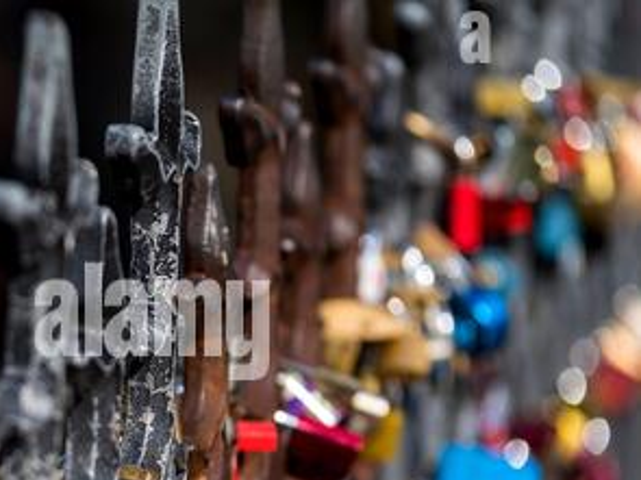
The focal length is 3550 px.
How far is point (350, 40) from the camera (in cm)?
166.3
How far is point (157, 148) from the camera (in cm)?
135.9
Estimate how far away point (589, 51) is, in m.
2.31
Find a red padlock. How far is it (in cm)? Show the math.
Pixel: (320, 450)
Opposite edges: (277, 420), (350, 470)
Span in pixels = √((350 − 277)² + (470 − 420)²) = 88 px
Real span ≈ 3.8 cm
Distance from the camera = focal length × real span / span in pixels = 3550 × 3.8 / 88 = 153.3 cm
